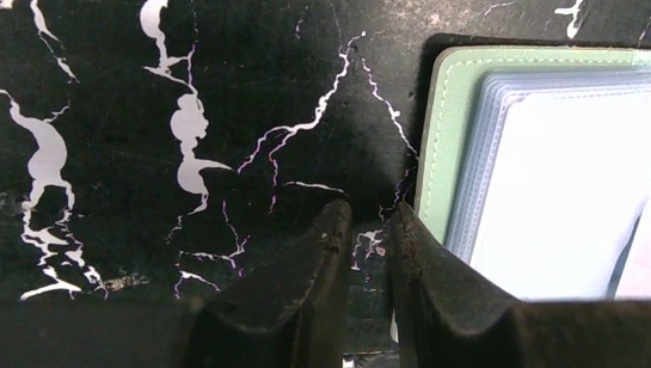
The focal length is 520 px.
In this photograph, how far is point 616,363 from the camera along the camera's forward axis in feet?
0.100

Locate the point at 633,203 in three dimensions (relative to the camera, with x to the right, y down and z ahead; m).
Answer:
(0.093, 0.006, 0.147)

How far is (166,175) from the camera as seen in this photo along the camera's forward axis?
0.136m

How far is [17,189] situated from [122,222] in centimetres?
2.5

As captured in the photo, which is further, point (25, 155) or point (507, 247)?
point (507, 247)

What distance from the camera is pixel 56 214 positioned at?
5.47 inches

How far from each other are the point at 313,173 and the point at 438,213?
0.038 meters

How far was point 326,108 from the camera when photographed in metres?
0.131

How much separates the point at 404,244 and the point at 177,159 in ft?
0.205

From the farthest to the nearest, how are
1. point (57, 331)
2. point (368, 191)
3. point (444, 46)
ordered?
point (368, 191), point (444, 46), point (57, 331)

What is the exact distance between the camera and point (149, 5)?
0.111 m

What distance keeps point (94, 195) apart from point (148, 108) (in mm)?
29

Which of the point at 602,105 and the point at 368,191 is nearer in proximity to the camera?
the point at 602,105

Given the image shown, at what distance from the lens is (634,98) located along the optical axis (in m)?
0.128

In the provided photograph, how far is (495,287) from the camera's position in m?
0.083

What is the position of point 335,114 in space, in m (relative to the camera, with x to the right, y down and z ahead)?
(0.003, -0.018, 0.132)

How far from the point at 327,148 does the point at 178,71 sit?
42mm

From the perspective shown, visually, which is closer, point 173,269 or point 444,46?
point 444,46

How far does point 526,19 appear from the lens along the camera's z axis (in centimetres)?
12.3

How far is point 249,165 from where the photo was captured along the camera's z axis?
138mm

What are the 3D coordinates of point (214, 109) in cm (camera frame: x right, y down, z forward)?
(-2.7, -1.8, 12.7)

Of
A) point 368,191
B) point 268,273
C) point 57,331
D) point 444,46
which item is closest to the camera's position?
point 57,331

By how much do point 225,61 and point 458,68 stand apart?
57 millimetres
